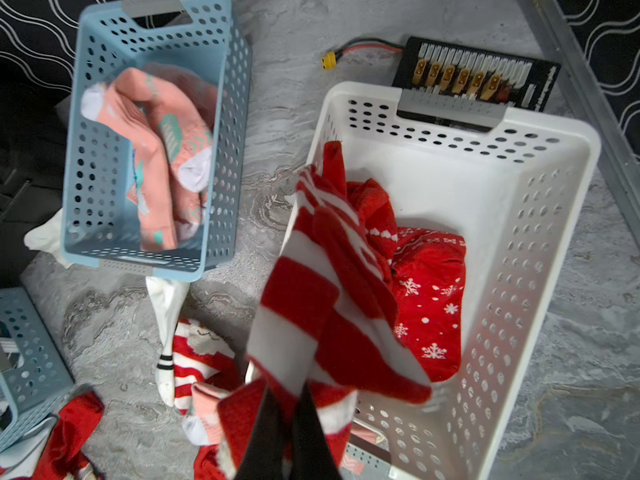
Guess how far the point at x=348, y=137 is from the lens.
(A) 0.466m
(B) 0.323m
B
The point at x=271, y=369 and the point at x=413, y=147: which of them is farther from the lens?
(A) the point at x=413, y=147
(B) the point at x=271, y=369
A
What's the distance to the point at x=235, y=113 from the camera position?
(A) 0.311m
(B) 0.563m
A
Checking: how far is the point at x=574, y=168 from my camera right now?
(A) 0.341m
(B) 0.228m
B
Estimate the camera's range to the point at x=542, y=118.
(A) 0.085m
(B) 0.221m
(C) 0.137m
B
